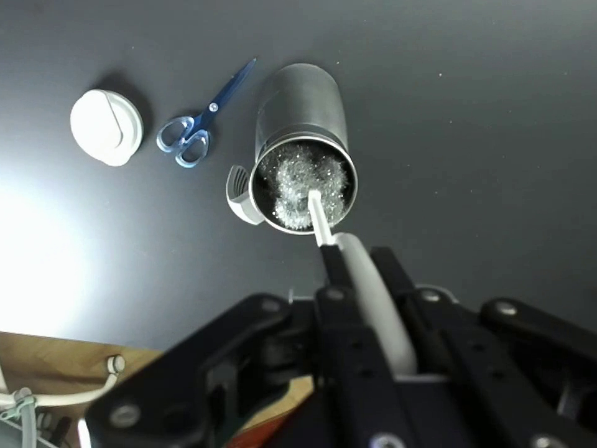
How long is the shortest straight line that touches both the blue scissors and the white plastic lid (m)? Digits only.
0.017
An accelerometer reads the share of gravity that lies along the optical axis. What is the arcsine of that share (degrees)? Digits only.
62
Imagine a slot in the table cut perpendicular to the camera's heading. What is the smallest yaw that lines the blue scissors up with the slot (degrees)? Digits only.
42
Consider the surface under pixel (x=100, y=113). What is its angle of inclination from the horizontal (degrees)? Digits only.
2
